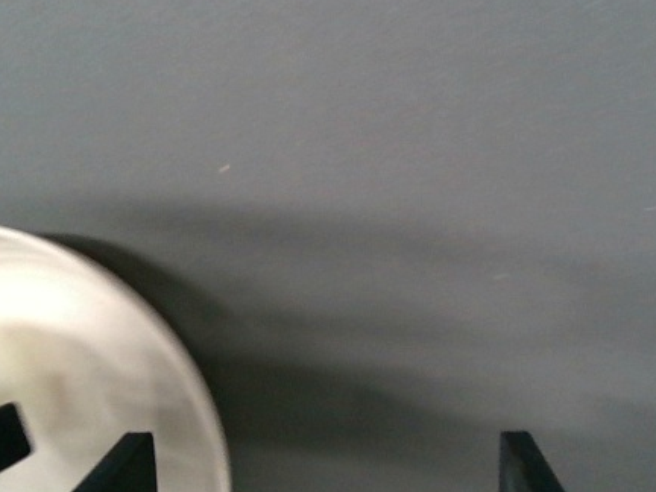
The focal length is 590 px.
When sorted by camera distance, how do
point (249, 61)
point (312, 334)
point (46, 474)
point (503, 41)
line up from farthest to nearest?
1. point (46, 474)
2. point (312, 334)
3. point (249, 61)
4. point (503, 41)

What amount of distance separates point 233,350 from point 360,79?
11.9 centimetres

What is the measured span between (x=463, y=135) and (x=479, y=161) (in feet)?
0.033

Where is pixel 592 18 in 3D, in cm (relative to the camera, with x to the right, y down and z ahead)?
(8.2, -7.0, 17.6)

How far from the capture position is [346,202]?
8.39 inches

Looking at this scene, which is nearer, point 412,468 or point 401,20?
point 401,20

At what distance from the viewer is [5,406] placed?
23.1cm

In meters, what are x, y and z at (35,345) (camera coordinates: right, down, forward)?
(-0.129, 0.044, 0.265)

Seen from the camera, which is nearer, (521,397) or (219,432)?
(521,397)

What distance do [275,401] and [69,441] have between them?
0.105 m

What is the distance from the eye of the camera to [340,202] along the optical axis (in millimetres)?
214

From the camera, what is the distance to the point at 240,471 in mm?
257

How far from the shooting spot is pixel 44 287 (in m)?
0.253

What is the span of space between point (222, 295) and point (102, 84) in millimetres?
94

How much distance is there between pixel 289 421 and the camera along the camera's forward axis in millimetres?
244

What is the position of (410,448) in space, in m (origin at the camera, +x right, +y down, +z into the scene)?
(0.033, 0.080, 0.231)

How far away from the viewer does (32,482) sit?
287 millimetres

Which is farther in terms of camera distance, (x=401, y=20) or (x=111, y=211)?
(x=111, y=211)

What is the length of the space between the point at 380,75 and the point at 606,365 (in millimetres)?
128

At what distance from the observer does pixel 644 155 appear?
0.181 m

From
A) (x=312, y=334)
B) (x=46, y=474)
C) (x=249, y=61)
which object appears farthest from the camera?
(x=46, y=474)

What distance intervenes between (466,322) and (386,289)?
1.25 inches

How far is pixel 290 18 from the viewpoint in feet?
0.664
